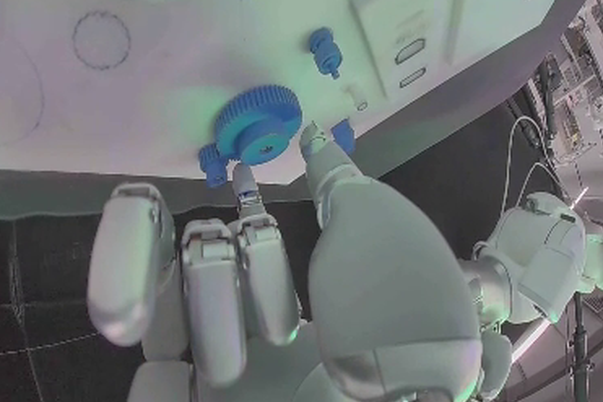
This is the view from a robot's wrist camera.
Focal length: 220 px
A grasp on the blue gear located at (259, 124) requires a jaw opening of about 2 inches.
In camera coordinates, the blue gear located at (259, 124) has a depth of 5 inches.
